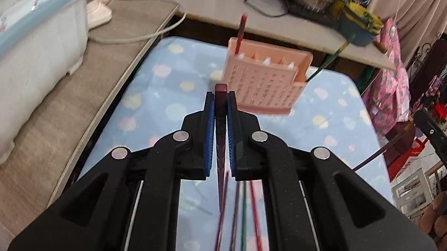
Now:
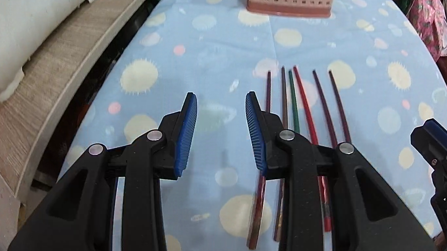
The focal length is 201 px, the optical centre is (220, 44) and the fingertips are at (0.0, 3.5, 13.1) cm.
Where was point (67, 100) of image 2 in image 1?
[64, 184]
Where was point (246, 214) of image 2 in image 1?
out of view
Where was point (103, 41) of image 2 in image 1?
[89, 132]
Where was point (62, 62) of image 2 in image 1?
[52, 145]
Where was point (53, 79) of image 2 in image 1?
[47, 161]
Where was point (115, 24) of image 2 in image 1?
[98, 115]
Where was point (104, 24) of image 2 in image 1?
[88, 112]
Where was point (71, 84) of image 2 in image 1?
[66, 173]
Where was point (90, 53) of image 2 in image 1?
[79, 145]
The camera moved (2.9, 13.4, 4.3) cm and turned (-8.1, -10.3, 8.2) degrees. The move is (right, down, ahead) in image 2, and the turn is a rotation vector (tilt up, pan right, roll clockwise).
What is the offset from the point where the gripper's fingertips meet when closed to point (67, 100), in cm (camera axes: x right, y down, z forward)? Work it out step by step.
In image 1: (64, 184)
Lens distortion: too large to triangulate
Estimated depth ≈ 19.1 cm
Right of the camera ≈ -19.3 cm
Down from the camera ≈ 7.0 cm
From the fingertips = (right, down, depth) − fingertips = (-19.3, 7.0, 19.1) − (0.0, 3.5, 13.1) = (-19.3, 3.5, 6.0) cm
Between the fingers? no
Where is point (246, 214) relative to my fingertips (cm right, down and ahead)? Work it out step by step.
In image 1: out of view, so can't triangulate
Estimated depth ≈ 14.9 cm
Right of the camera ≈ 2.7 cm
Down from the camera ≈ 17.3 cm
From the fingertips = (right, down, depth) − fingertips = (2.7, 17.3, 14.9) − (0.0, 3.5, 13.1) = (2.7, 13.8, 1.8) cm
Between the fingers? no
